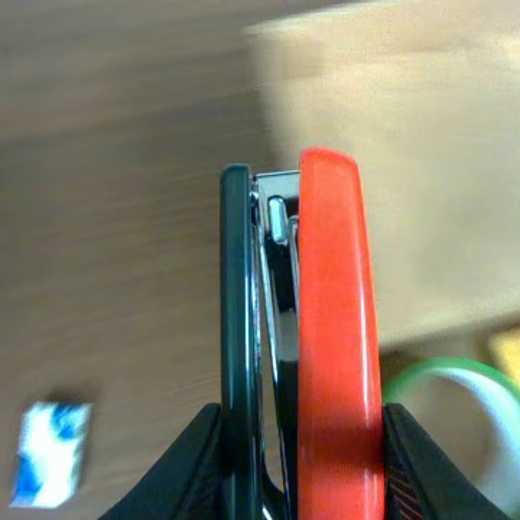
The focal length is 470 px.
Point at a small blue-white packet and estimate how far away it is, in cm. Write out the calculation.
Position in the image: (54, 428)
Edge pixels: (19, 451), (81, 459)
Size in the image = √((81 − 19)² + (459 − 451)²) = 63 px
Physical size ≈ 3.5 cm
Depth = focal length × physical size / size in the image = 470 × 3.5 / 63 = 26.1 cm
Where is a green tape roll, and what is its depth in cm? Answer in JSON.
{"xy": [513, 483], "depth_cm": 24.7}
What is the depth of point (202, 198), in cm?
34.0
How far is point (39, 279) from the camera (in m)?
0.322
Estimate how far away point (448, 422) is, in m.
0.296
